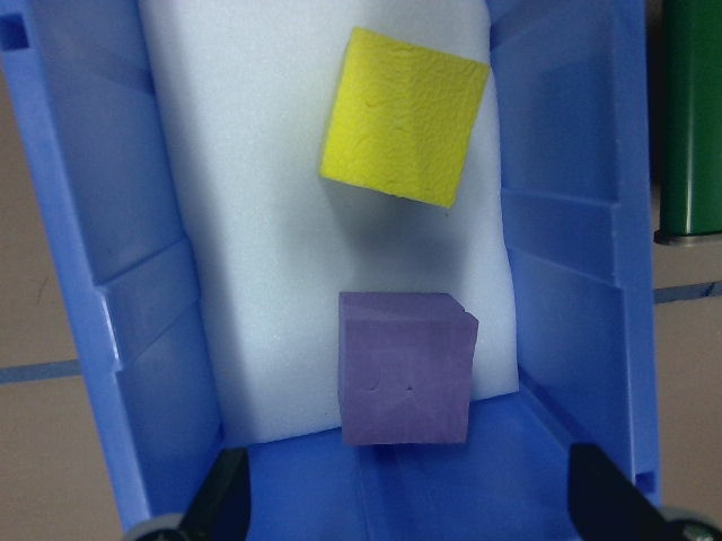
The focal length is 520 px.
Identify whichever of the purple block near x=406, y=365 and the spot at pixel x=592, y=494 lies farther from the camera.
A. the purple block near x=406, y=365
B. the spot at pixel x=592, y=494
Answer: A.
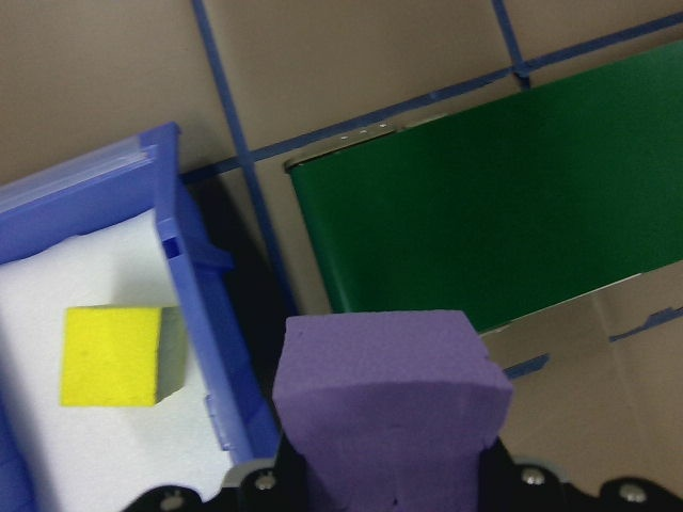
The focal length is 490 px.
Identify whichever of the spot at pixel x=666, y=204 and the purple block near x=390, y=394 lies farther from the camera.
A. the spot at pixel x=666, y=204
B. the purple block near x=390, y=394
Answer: A.
